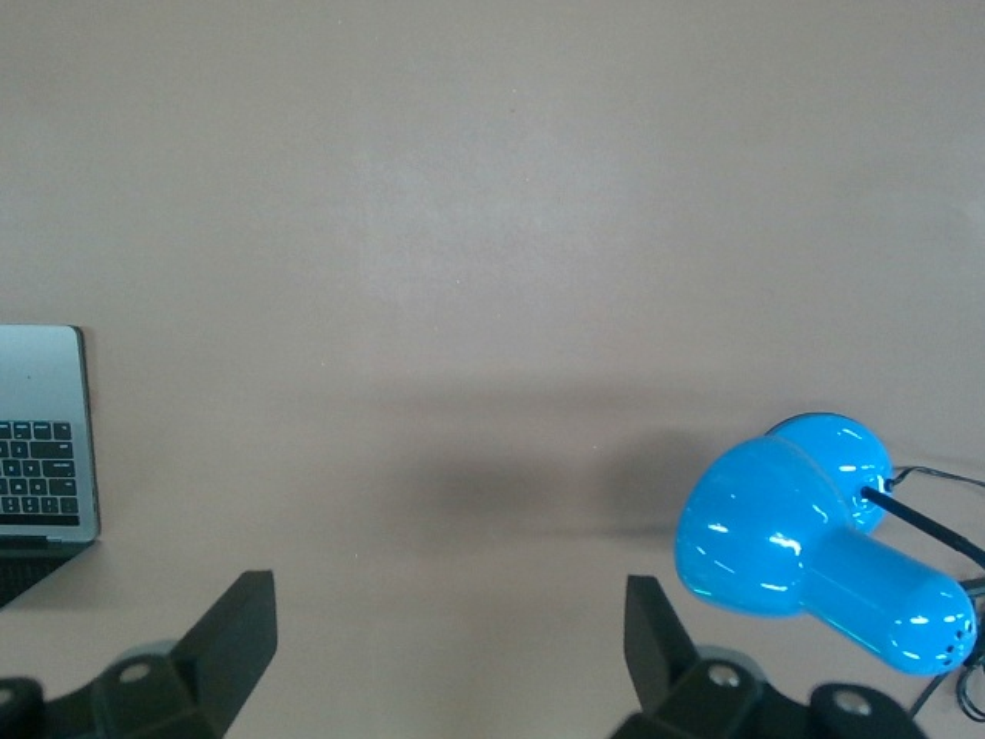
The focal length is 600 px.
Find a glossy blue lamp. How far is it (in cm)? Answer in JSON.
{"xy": [777, 522], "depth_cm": 33.1}
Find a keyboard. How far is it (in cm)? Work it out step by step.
Location: (39, 485)
Endpoints: (40, 421), (40, 525)
Size in the image = 525 - 421 = 104 px
Real size ≈ 10.5 cm
Distance from the camera = focal length · real size / size in the image = 600 · 10.5 / 104 = 60.6 cm
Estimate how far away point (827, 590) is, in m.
0.307
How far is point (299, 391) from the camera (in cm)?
56.4
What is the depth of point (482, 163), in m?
0.534
